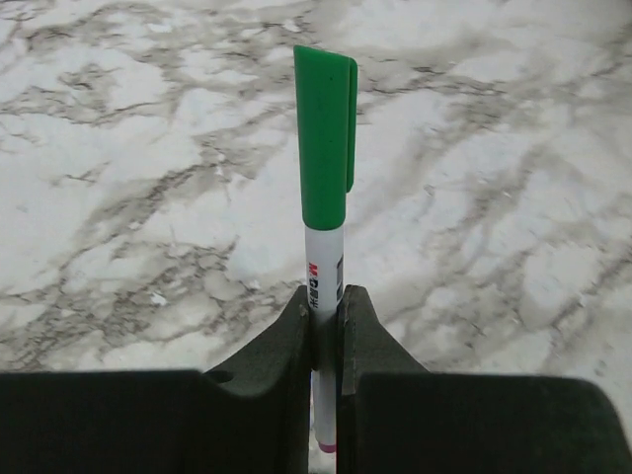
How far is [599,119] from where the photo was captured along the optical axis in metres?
0.315

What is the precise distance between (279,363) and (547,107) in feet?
1.050

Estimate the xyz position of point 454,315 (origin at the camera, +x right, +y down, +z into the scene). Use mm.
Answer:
(91, 51, 272)

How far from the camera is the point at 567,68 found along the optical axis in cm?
32.2

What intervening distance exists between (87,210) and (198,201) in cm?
6.3

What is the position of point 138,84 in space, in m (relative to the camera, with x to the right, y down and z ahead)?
(-0.113, -0.098, 0.284)

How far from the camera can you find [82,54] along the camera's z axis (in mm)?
285

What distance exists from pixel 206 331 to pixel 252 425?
8.57 inches

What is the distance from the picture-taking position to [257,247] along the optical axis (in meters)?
0.269

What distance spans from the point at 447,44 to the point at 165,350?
0.286m

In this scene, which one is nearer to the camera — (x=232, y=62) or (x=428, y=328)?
(x=428, y=328)

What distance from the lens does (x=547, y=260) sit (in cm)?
28.6

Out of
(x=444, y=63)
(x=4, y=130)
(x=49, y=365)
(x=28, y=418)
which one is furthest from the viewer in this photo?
(x=444, y=63)

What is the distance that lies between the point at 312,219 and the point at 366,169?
0.618 ft

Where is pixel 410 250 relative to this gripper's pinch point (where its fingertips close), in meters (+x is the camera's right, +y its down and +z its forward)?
(0.057, -0.012, 0.129)

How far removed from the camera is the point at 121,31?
29.1 cm

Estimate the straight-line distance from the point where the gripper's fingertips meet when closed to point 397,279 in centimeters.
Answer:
13.3

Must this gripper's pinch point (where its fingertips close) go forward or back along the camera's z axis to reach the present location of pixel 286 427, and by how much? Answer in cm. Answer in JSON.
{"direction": "back", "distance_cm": 9.2}

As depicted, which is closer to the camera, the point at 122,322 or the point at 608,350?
the point at 122,322

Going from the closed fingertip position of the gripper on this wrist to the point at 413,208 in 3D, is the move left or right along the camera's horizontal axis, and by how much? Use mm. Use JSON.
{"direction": "right", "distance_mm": 60}

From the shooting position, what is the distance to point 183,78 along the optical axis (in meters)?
0.288

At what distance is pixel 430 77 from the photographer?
0.307 meters

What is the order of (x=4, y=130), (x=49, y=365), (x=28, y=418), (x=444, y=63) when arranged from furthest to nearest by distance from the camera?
1. (x=444, y=63)
2. (x=4, y=130)
3. (x=49, y=365)
4. (x=28, y=418)

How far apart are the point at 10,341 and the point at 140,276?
0.073 m

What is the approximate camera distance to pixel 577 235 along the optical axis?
292 millimetres

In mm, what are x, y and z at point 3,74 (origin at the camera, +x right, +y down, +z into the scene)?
(-189, -99, 277)

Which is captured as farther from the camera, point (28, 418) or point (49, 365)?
point (49, 365)
